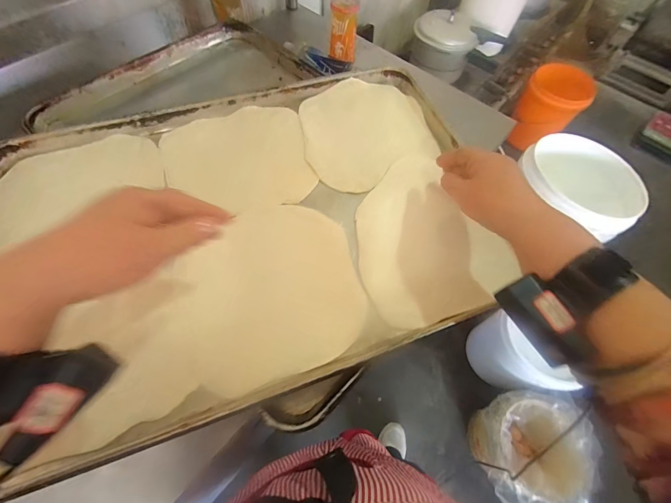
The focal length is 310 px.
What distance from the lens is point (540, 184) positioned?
0.823 metres

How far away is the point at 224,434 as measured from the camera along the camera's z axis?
46.0cm

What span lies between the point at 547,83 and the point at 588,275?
186.8cm

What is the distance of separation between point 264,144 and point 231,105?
8.8 cm

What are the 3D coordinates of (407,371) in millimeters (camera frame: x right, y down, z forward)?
(284, 476, 1247)

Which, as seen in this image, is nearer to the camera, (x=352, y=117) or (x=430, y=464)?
(x=352, y=117)

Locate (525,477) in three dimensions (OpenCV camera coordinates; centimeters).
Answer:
(56.9, 67.6, 93.9)

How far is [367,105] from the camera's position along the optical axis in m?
0.478

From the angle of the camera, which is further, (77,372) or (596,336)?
(596,336)

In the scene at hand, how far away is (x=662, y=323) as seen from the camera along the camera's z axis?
8.56 inches

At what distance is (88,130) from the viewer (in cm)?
41.9

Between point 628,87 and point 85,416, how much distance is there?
2.993m

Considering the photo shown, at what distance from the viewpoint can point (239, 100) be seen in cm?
45.9

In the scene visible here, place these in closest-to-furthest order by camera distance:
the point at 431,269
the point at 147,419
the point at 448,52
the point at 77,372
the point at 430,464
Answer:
the point at 77,372, the point at 147,419, the point at 431,269, the point at 430,464, the point at 448,52

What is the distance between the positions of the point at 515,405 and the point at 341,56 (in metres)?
1.141

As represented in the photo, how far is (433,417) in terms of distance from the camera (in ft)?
3.862

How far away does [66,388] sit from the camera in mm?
190

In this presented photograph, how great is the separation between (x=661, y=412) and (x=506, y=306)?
10.7 cm

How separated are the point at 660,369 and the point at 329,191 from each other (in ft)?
1.105

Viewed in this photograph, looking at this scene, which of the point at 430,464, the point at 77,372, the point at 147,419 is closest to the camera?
the point at 77,372

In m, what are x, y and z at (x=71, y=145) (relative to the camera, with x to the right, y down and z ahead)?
(-0.355, -0.143, 0.421)

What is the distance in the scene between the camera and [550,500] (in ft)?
2.914

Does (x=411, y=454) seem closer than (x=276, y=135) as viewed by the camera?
No
